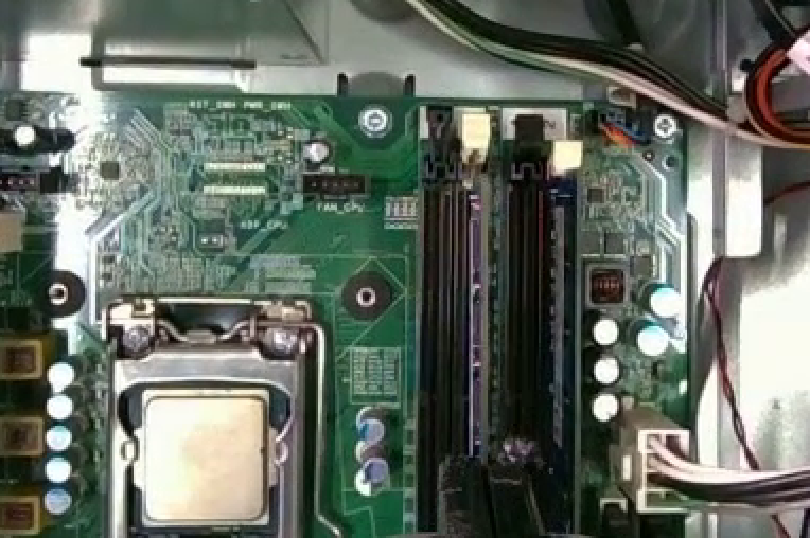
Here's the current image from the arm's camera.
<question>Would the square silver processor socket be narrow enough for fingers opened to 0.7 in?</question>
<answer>no</answer>
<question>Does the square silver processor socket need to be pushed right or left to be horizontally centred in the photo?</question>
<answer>right</answer>
